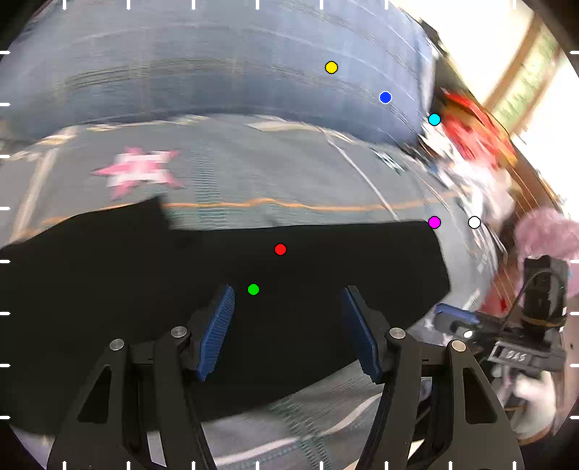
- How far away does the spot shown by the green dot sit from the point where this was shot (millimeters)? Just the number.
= 154
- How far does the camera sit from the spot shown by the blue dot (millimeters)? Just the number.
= 465
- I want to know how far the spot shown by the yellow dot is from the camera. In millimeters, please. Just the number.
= 357
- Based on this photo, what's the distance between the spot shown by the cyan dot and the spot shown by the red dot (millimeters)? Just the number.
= 831
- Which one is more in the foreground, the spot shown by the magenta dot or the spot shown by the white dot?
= spot shown by the magenta dot
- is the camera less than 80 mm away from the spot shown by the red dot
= No
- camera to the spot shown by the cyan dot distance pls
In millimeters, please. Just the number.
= 611
